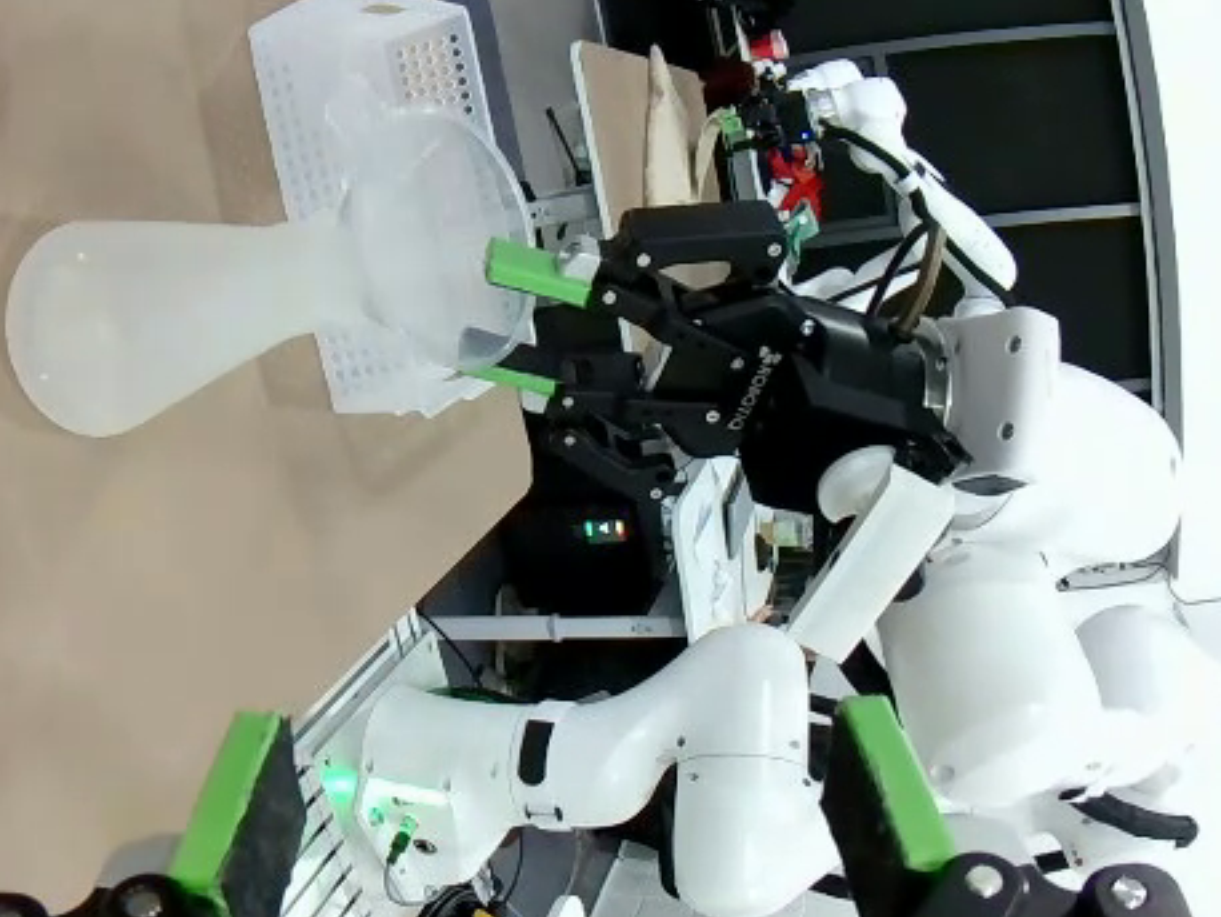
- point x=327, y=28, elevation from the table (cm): 5.5
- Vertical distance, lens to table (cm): 36.5
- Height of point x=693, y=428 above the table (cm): 27.8
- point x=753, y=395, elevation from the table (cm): 30.4
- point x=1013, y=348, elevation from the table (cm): 40.7
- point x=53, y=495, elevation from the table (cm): 0.0
